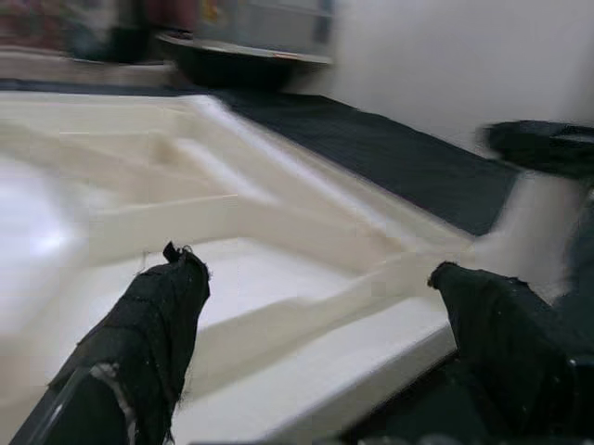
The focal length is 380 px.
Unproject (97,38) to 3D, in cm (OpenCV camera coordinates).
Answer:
(-50.3, -46.3, 93.3)

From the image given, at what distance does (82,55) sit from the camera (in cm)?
93.2

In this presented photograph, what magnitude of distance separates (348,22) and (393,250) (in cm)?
79.3

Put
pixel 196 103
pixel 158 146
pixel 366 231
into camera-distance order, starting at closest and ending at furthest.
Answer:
pixel 366 231 → pixel 158 146 → pixel 196 103

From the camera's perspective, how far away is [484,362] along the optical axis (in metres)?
0.08

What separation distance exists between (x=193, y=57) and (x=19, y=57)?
1.353 feet

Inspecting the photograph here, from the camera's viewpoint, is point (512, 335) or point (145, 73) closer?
point (512, 335)

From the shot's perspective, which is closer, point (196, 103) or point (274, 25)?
point (196, 103)

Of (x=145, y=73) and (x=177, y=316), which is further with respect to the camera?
(x=145, y=73)

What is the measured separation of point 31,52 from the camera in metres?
0.89

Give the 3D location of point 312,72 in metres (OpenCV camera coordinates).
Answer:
(0.026, -0.381, 0.948)

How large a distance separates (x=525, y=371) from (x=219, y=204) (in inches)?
9.31

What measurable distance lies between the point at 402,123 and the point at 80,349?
0.85 m

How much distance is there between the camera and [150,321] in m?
0.07

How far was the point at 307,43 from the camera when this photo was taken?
0.88 metres

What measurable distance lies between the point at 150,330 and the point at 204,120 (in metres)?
0.44

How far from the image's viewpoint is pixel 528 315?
0.228ft

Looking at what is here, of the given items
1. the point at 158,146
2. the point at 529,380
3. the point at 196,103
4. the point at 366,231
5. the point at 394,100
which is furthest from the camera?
the point at 394,100

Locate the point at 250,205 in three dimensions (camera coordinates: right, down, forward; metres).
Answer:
(-0.039, -0.015, 0.288)

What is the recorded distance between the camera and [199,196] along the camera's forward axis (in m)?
0.31

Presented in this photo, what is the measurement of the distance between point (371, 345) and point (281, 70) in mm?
813

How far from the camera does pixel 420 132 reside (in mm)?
809

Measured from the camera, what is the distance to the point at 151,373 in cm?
6.7
